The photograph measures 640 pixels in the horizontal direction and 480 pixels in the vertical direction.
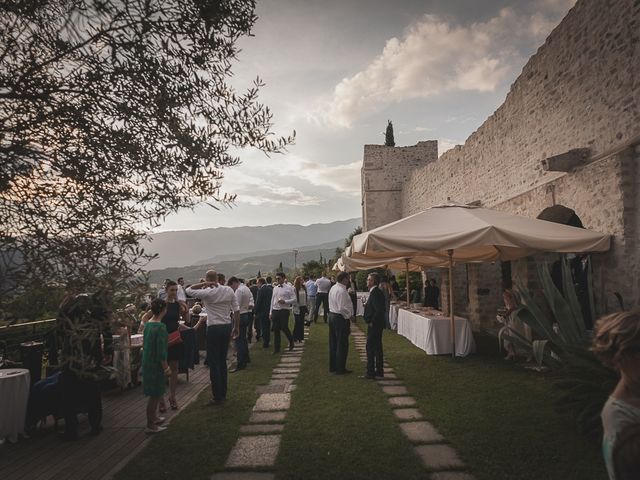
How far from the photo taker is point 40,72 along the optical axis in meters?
2.85

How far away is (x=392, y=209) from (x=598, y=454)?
2623cm

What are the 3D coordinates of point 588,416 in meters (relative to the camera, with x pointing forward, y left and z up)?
(3.79, -2.55, -1.67)

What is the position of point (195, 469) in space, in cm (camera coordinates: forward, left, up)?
(347, 108, -199)

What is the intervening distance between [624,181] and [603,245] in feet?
3.54

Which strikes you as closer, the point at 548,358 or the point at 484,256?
the point at 548,358

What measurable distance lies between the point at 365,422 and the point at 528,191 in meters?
7.89

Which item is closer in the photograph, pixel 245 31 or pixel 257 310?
pixel 245 31

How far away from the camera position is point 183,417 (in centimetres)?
495

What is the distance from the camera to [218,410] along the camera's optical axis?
5117 millimetres

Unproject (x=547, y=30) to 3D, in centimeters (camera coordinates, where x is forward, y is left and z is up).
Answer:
(901, -512, 472)

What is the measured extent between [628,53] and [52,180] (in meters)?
8.17

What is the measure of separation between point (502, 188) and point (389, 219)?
1704cm

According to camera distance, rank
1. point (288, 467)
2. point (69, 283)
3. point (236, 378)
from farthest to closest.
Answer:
point (236, 378)
point (288, 467)
point (69, 283)

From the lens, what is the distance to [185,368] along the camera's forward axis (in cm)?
694

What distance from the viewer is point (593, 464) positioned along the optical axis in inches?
130

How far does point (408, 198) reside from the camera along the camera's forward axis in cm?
2658

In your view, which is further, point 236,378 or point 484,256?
point 484,256

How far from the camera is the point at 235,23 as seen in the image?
344cm

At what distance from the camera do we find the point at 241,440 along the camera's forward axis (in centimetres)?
408

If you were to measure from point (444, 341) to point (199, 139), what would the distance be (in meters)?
6.62

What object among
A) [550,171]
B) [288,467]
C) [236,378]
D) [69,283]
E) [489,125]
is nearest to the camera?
[69,283]

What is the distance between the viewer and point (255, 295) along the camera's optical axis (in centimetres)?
1145
